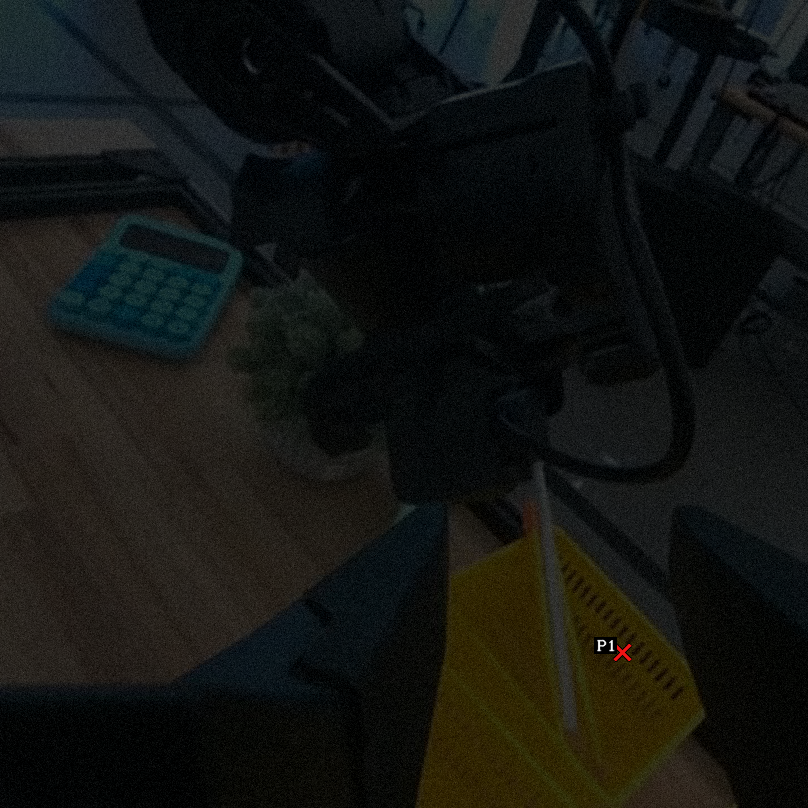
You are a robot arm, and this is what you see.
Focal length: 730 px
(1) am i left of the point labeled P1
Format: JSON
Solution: {"estimate": true}
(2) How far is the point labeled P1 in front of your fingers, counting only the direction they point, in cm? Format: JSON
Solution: {"estimate_cm": 29.2}
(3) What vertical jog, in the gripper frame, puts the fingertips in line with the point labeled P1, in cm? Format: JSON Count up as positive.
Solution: {"up_cm": -26.0}
